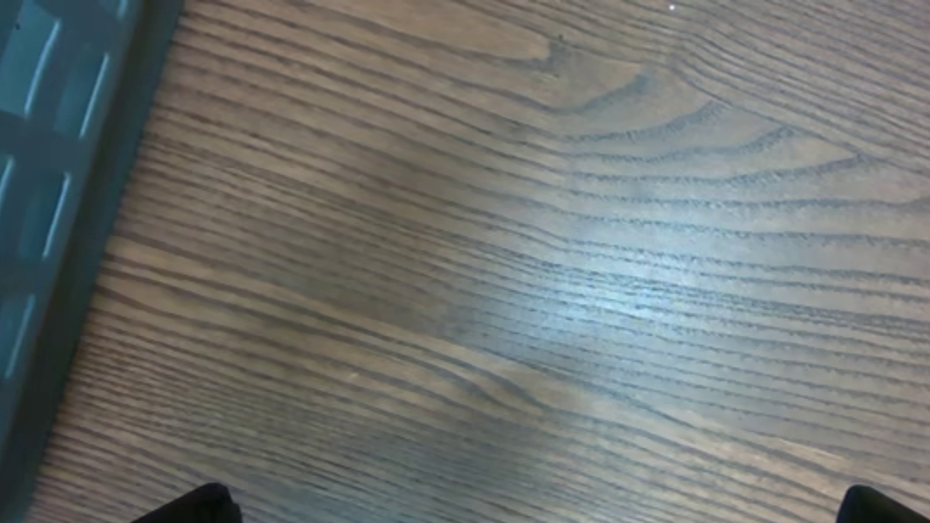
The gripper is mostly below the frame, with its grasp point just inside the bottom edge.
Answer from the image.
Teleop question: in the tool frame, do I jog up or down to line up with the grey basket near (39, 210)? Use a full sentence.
In the gripper's own frame, the vertical direction toward the grey basket near (39, 210) is up.
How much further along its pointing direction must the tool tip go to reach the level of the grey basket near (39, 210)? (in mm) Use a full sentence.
The along-axis distance from the fingertips to the grey basket near (39, 210) works out to 81 millimetres.
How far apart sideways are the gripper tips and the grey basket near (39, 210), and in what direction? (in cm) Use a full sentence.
The off-center distance of the grey basket near (39, 210) from the gripper centerline is 13.4 centimetres left.
